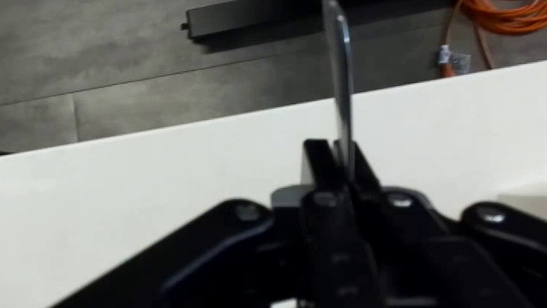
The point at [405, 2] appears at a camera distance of 45.3 inches.
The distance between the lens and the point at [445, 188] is 11.8 inches.
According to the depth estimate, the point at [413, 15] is 45.3 inches from the camera.
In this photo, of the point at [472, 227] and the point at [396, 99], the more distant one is the point at [396, 99].
